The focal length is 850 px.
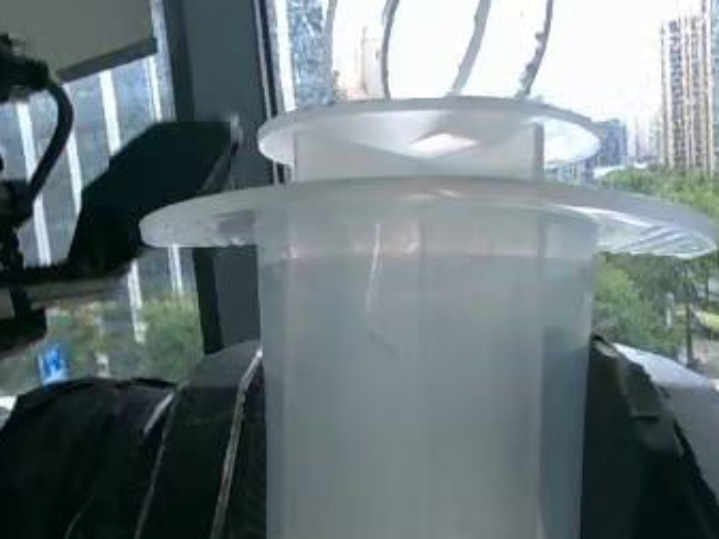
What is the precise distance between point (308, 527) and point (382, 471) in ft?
0.034

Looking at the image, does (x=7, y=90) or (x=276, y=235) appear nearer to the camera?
(x=276, y=235)

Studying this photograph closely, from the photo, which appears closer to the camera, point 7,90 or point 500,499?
point 500,499

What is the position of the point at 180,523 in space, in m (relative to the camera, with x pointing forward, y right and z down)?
(0.063, -0.014, 0.020)

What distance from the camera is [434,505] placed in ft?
0.274

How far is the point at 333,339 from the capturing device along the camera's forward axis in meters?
0.085

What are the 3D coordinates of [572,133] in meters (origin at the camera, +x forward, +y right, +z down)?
(0.091, 0.022, -0.014)

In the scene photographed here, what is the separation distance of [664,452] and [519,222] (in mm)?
26

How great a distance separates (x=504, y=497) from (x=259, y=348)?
3.2 centimetres

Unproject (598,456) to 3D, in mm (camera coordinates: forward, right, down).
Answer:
(84, 24, 19)

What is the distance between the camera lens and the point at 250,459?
3.21 inches

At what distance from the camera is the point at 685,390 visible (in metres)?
0.081

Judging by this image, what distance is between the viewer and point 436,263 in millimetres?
83

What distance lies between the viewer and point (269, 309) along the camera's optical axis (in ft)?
0.295

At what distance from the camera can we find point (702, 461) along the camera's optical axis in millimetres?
70

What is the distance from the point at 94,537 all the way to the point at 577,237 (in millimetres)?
54

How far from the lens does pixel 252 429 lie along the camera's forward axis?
0.084 m

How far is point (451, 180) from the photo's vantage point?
81 mm

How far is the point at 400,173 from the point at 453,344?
2.0 centimetres
